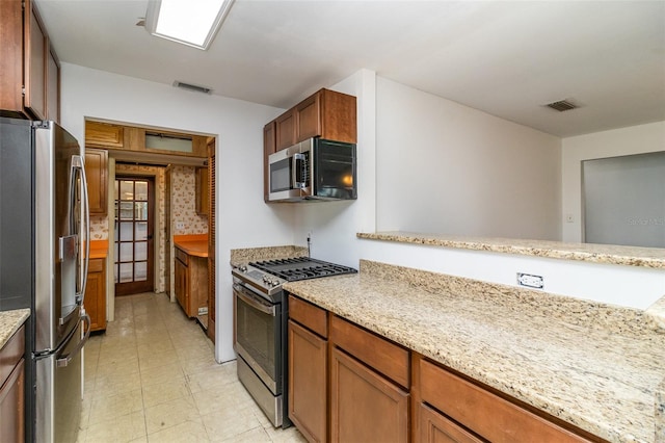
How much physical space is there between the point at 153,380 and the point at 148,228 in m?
3.35

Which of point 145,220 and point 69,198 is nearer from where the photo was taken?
point 69,198

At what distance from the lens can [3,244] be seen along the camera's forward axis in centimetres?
131

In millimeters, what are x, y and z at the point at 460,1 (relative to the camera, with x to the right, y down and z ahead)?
(665, -1139, 1591)

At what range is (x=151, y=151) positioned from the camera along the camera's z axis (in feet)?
11.8

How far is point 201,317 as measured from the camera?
3.61 meters

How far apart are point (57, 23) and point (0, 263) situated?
1386 millimetres

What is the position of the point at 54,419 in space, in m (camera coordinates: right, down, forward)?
(-1.28, 0.91, 1.42)

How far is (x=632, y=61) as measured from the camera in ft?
7.39

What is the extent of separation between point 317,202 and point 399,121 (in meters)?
1.00

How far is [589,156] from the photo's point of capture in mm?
4117

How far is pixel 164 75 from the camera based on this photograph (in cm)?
237

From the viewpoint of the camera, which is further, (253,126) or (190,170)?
(190,170)

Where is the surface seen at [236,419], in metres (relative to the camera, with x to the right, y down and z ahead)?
(-0.64, 1.32, 2.04)

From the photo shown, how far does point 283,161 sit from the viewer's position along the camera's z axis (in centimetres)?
249

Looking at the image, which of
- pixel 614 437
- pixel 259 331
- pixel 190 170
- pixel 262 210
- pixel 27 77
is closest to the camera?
pixel 614 437

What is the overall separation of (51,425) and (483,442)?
71.4 inches

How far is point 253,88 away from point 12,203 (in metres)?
1.84

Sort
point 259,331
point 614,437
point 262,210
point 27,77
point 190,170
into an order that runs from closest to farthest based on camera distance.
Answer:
point 614,437, point 27,77, point 259,331, point 262,210, point 190,170

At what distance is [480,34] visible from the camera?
189 cm

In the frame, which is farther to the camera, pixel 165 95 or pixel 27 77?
pixel 165 95

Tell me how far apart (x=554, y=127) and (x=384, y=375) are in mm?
4082

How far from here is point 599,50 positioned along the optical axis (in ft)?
6.86
